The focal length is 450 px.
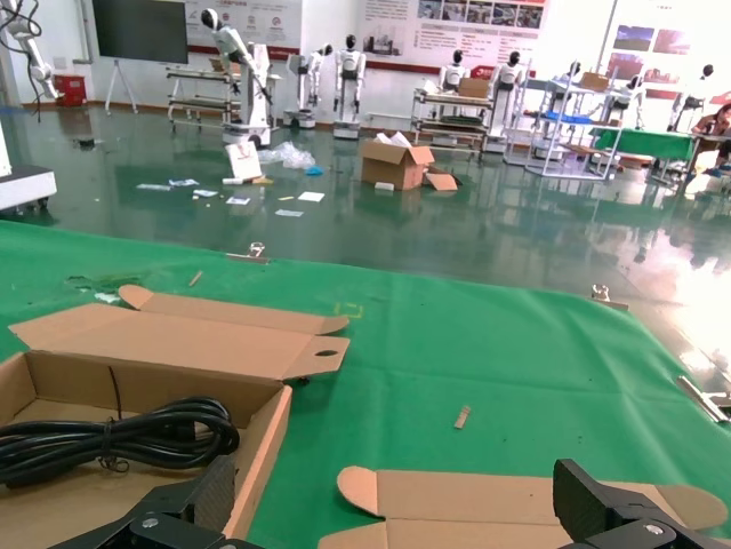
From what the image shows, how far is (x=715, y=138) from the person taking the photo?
4.49 m

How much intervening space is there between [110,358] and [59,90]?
6683 mm

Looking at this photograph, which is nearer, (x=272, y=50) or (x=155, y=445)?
(x=155, y=445)

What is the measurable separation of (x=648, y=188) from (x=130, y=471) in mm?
5781

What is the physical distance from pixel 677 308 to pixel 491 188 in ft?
7.33

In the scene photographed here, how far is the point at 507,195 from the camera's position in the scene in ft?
14.02

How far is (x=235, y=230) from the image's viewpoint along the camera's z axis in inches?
118.64

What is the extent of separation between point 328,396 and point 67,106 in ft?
23.43

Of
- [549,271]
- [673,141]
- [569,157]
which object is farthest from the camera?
[569,157]

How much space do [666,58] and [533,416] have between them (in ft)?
19.41

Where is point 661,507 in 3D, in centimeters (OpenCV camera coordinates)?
(24.3, 19.0, 36.6)

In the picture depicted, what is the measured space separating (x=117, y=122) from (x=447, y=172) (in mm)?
4046

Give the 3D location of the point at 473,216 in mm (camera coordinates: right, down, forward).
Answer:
(866, -499, 3681)

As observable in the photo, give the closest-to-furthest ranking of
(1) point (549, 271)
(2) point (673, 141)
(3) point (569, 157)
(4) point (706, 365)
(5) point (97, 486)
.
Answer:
1. (5) point (97, 486)
2. (4) point (706, 365)
3. (1) point (549, 271)
4. (2) point (673, 141)
5. (3) point (569, 157)

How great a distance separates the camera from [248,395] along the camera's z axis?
0.39 metres

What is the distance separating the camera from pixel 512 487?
373 millimetres

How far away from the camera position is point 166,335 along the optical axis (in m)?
0.47

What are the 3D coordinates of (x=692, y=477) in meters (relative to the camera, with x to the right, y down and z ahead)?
(0.290, 0.178, 0.395)

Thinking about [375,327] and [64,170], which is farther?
[64,170]

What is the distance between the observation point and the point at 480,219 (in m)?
3.67

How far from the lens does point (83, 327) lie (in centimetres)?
46.6

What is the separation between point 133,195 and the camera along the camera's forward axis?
342.3cm

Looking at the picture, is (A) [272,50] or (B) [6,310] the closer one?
(B) [6,310]
